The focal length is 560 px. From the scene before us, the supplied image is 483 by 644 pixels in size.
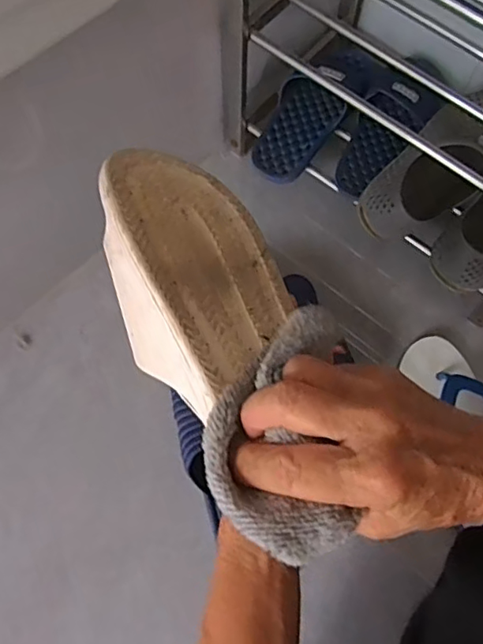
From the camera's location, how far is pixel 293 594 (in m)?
0.322

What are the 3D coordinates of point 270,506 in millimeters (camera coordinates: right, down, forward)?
(13, 82, 258)

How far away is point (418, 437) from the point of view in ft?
0.840

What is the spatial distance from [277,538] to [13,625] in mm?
435

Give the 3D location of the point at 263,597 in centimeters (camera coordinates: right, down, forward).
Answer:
(1.3, 14.6, 31.3)

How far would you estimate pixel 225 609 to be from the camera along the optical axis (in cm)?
30.9

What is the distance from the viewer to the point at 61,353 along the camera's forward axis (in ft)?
2.172

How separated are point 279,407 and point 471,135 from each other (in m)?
0.480

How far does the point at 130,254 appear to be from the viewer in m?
0.323

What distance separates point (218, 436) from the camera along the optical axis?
28.1 centimetres

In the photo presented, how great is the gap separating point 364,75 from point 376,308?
299 millimetres

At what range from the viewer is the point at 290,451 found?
257mm

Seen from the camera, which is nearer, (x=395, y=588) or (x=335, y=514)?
(x=335, y=514)

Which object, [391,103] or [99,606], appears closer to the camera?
[99,606]

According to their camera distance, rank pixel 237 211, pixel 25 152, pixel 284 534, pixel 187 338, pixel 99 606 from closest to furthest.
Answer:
1. pixel 284 534
2. pixel 187 338
3. pixel 237 211
4. pixel 99 606
5. pixel 25 152

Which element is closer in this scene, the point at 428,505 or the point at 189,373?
the point at 428,505

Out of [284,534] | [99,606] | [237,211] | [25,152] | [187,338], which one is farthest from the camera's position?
[25,152]

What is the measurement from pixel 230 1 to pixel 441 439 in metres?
0.465

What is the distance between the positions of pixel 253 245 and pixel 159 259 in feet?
0.247

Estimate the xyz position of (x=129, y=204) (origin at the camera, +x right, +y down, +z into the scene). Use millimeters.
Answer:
(-67, -71, 333)

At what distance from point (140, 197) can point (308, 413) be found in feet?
0.563

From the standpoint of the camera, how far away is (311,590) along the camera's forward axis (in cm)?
57.1

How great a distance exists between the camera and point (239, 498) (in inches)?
10.46
